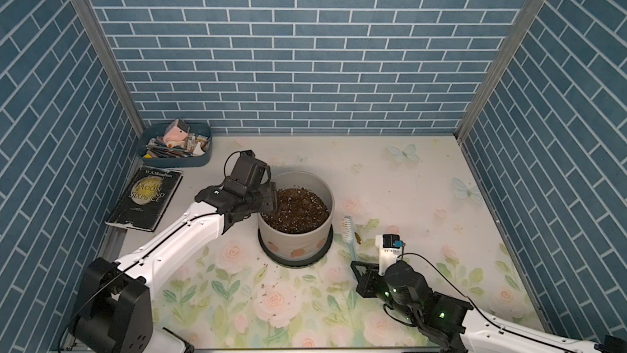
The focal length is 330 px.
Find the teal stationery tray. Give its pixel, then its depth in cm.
(162, 146), 115.0 cm
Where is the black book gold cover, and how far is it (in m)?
(143, 203), 1.019 m
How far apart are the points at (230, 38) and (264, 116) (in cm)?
31.3
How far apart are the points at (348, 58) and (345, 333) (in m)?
0.770
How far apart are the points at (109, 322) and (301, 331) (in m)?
0.497
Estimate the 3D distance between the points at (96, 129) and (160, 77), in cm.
25.3
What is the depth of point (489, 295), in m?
0.871
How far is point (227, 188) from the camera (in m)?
0.659
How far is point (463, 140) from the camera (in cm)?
127.4
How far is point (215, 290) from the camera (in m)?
0.871
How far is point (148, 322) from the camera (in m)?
0.454
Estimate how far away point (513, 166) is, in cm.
98.8
